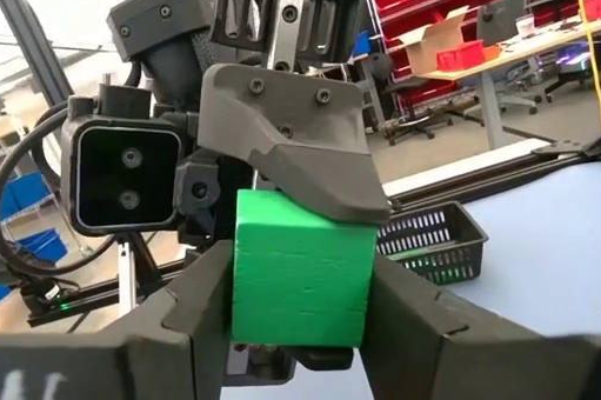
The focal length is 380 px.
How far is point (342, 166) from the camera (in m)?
0.09
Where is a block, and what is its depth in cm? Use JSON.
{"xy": [301, 265], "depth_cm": 8.1}
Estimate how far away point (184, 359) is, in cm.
5.5
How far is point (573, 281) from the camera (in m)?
0.35
